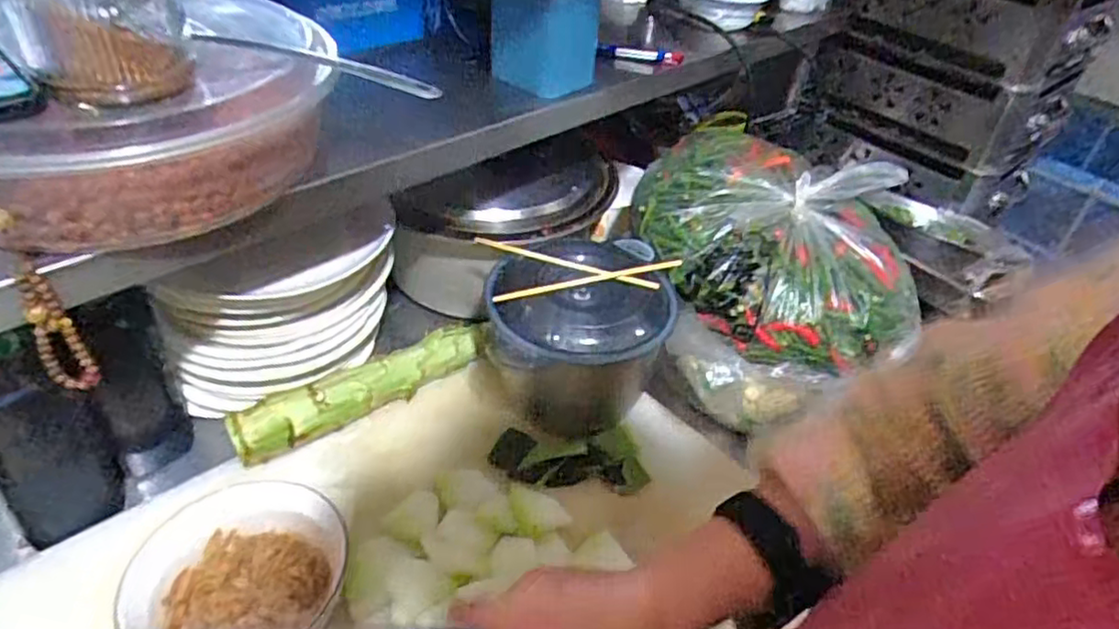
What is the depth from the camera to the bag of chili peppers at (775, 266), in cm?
75.1
